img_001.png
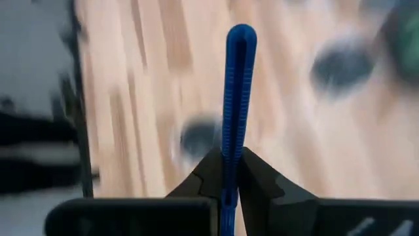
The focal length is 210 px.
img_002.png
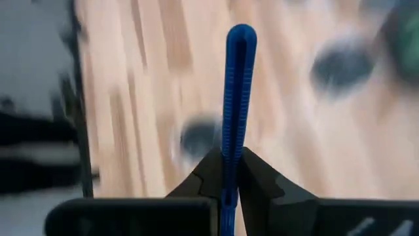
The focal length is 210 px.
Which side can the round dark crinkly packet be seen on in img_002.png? Right
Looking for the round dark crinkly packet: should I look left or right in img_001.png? Right
